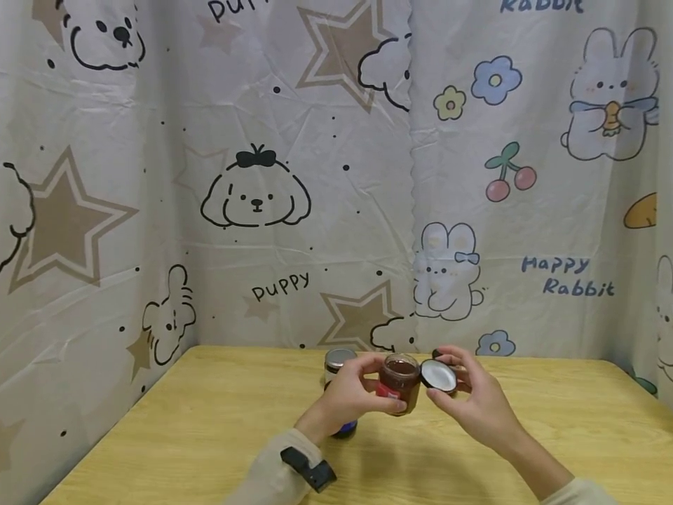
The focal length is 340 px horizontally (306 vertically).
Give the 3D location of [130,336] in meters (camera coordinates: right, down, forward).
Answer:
(-0.372, 0.169, 0.637)

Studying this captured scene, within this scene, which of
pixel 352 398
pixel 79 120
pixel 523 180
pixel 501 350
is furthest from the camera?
pixel 501 350

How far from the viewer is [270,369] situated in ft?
2.51

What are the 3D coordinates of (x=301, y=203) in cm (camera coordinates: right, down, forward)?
(-7.5, -11.7, 74.8)

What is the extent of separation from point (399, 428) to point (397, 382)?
196 mm

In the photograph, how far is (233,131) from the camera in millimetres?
706

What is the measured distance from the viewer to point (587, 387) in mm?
679

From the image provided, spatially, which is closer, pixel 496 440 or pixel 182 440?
pixel 496 440

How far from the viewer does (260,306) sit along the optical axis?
0.83 metres

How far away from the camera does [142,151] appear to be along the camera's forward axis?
650 mm

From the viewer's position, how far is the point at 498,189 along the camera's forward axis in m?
0.70

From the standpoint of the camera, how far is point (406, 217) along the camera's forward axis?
73.4cm

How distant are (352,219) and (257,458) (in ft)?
1.66

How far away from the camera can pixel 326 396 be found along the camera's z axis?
0.47 metres

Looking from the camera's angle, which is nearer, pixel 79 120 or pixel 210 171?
pixel 79 120

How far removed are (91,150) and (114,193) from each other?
0.08 m

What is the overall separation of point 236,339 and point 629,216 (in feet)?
3.04

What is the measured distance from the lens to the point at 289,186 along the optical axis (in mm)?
743

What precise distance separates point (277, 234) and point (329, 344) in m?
0.32

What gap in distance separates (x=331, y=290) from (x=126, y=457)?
1.543ft

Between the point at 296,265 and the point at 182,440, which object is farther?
the point at 296,265

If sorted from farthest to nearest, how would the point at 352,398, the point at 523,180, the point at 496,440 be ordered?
the point at 523,180 → the point at 352,398 → the point at 496,440

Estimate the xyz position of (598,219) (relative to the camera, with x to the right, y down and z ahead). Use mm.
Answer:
(552, -77, 706)
